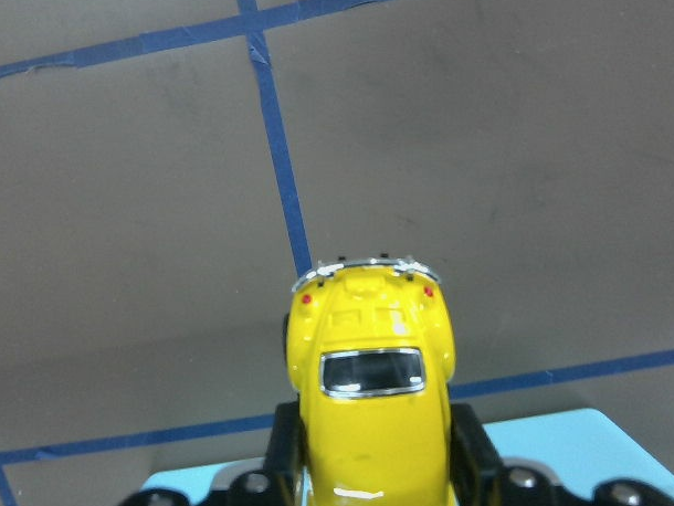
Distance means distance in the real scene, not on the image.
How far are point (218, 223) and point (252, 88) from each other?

Approximately 0.080 meters.

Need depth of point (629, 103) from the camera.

Approximately 0.277 meters.

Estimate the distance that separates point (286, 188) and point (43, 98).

Approximately 0.148 meters.

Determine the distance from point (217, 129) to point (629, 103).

Approximately 0.227 meters.

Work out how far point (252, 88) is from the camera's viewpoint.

Approximately 0.285 meters.

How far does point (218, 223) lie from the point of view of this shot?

Approximately 0.305 meters.

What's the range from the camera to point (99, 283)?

Approximately 0.317 meters.

